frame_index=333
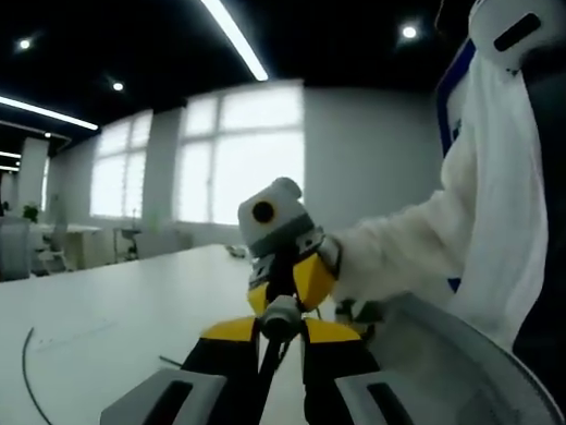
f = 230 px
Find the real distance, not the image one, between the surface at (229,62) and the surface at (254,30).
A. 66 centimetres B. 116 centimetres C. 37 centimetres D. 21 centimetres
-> A
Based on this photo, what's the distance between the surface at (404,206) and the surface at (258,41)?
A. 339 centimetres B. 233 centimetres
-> B
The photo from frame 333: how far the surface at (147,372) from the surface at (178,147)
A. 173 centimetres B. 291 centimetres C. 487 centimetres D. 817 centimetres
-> B
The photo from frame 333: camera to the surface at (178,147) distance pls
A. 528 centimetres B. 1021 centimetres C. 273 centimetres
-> C
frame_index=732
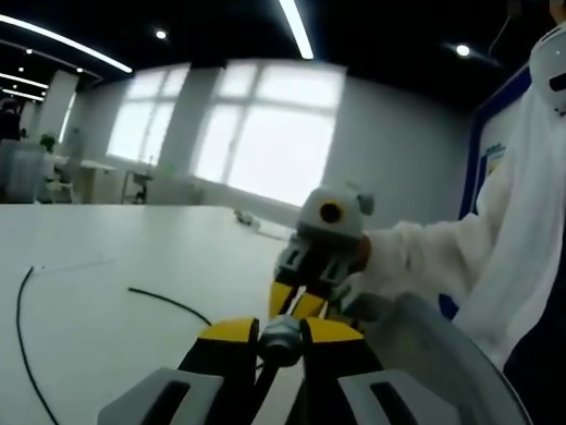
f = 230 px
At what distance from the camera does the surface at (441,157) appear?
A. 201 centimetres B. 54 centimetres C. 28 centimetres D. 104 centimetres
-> A
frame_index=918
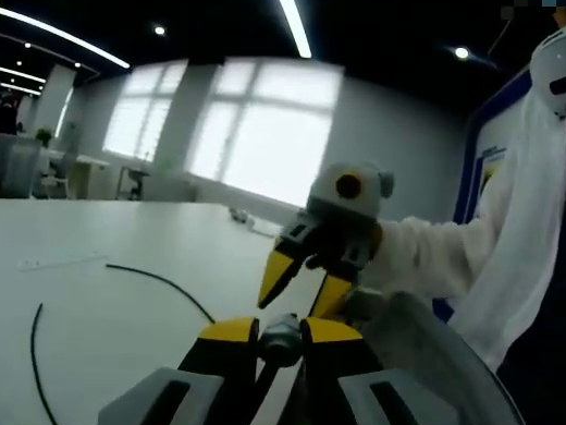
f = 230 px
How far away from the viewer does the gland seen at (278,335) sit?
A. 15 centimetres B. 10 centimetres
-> B
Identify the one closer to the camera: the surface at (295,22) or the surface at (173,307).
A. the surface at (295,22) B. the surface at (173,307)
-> B
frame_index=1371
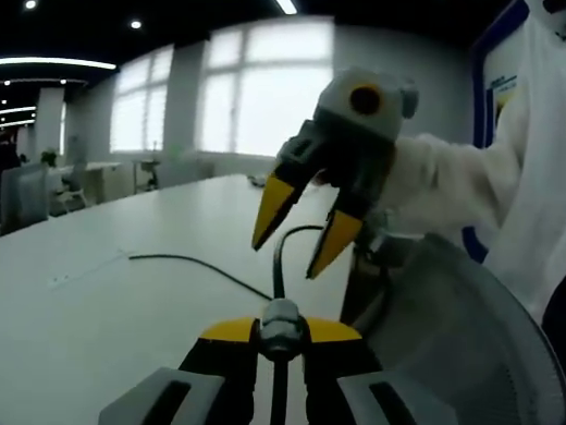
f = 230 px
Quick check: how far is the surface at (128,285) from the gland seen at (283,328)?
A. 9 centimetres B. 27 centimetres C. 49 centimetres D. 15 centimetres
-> C
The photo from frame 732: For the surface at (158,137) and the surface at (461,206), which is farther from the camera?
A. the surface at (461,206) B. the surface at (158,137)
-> B
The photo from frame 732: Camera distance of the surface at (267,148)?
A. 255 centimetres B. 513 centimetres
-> A
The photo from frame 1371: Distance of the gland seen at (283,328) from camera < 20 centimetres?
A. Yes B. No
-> A
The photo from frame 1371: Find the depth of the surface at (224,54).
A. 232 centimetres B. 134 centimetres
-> A
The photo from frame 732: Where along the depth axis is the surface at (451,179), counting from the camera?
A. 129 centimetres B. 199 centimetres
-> B
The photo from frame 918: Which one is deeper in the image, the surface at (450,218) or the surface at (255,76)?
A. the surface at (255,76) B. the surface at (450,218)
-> A
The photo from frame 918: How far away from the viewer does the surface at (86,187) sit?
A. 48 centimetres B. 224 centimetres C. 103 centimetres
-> B
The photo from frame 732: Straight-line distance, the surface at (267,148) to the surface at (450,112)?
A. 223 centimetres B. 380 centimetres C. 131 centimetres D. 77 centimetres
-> A
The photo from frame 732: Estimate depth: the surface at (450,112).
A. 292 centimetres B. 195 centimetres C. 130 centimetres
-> B
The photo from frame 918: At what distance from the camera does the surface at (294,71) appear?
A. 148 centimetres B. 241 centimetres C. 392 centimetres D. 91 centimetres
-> B
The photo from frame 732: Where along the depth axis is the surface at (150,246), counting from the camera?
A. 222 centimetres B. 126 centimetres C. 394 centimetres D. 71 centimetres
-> D
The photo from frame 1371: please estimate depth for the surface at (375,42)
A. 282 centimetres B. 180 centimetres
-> B
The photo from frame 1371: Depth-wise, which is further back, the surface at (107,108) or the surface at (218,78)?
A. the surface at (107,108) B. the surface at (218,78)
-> A
